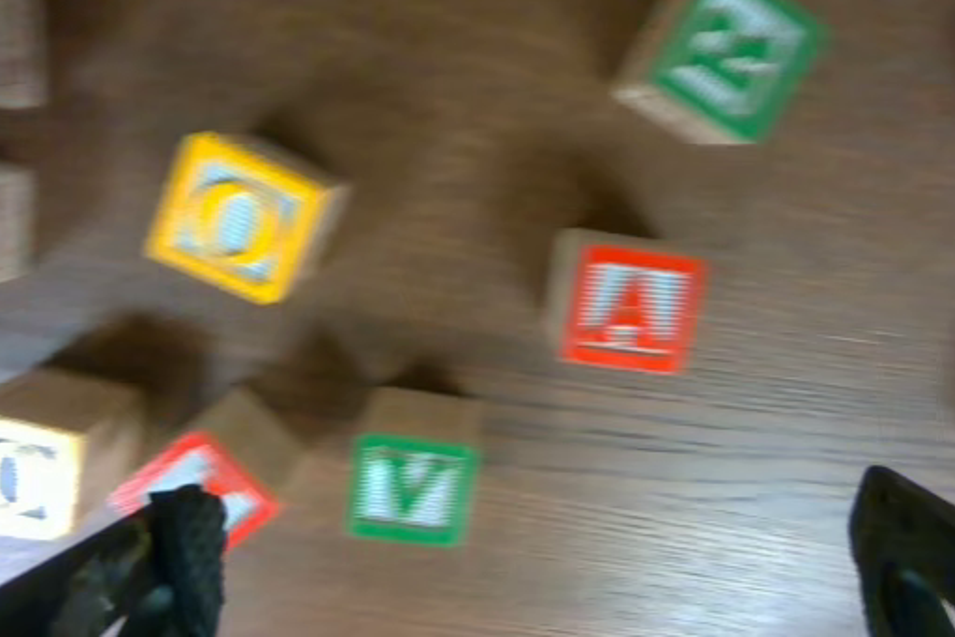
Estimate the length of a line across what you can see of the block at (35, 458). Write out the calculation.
True size ~ 4.4 cm
Endpoints: (24, 536), (48, 368)
Apparent size = sqrt((48 - 24)**2 + (536 - 368)**2) = 170 px
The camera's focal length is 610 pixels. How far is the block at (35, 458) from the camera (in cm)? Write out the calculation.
Depth = focal length * true size / apparent size = 610 * 4.4 / 170 = 15.8 cm
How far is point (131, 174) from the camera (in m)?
0.16
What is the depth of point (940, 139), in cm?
17.6
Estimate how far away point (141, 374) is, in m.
0.17
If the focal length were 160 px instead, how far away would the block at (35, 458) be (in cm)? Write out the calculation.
Depth = focal length * true size / apparent size = 160 * 4.4 / 170 = 4.1 cm
